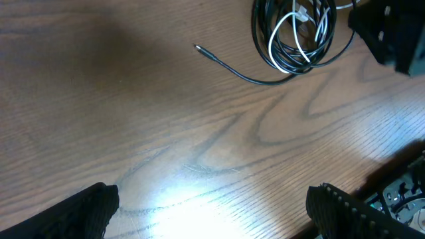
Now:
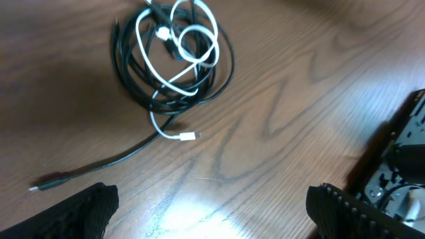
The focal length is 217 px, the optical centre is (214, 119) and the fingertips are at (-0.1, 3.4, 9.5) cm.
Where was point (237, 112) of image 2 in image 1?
[285, 87]
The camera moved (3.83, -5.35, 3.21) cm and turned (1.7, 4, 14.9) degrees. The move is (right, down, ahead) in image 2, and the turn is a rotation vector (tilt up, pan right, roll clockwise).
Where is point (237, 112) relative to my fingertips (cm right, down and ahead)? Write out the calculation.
Same point in image 1: (285, 87)
Lens distortion: small
Without the rotation = (285, 87) rotated by (-1.7, -4, -14.9) degrees = (259, 79)
Shift in y = 79 - 112 = -33 px
Pixels from centre = 79 - 119 = -40 px
Depth = (focal length * move down - pixels from centre * move ahead) / shift = (217 * (-5.35) - (-40) * 3.21) / (-33) = (-1160.95 - (-128.4)) / (-33) = -1032.55 / (-33) = 31.3 cm
Right of the camera = (x - centre x) * depth / focal length = (237 - 214) * 31.3 / 217 = 3.3 cm
Down from the camera = (y - centre y) * depth / focal length = (112 - 119) * 31.3 / 217 = -1.0 cm
Offset = (right, down, depth) - fingertips = (3.3, -1.0, 31.3) - (-0.1, 3.4, 9.5) = (3.4, -4.4, 21.8) cm
Between the fingers? no
